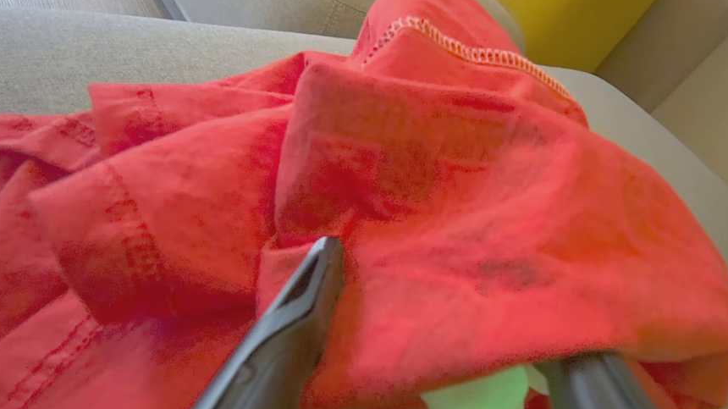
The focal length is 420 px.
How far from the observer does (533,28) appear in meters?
0.766

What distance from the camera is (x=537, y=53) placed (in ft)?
2.586

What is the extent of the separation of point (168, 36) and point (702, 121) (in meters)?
1.189

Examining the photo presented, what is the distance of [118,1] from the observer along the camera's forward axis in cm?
86.0

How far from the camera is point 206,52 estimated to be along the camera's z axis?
0.898 ft

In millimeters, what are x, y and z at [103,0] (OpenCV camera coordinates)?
(-506, -399, 848)

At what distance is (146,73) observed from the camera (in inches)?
9.59

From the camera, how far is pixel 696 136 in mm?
950

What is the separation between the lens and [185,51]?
26.7cm

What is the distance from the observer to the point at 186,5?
2.515 ft

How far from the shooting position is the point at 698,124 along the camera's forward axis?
93.9 cm

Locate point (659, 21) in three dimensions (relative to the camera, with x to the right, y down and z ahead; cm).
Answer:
(64.5, -40.0, 80.9)

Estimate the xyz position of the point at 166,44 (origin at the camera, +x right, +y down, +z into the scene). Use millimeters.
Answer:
(-120, -98, 265)
